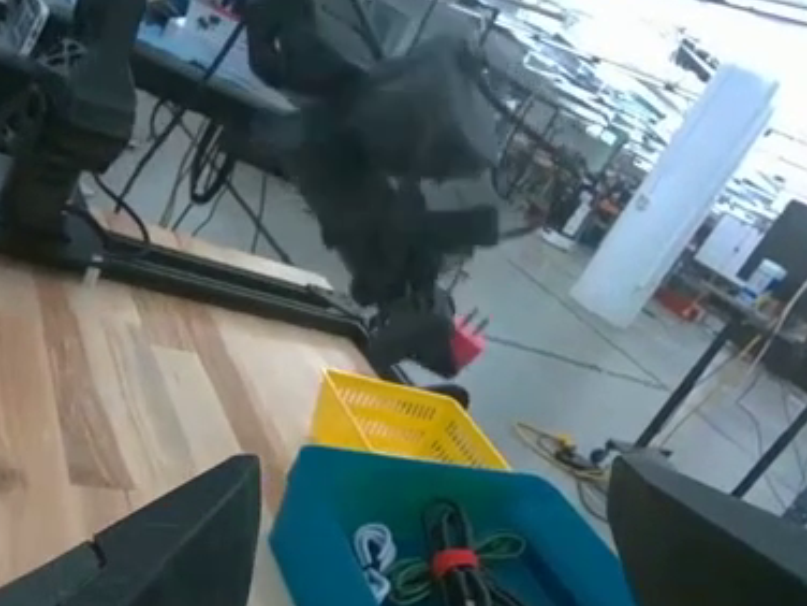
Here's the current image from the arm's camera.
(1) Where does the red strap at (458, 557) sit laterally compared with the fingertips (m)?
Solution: right 0.047 m
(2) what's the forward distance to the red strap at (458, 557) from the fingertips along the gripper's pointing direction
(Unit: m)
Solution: 0.300 m
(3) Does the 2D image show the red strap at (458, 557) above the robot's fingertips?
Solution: no
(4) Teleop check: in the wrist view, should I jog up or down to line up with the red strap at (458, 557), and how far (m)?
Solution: down 0.234 m
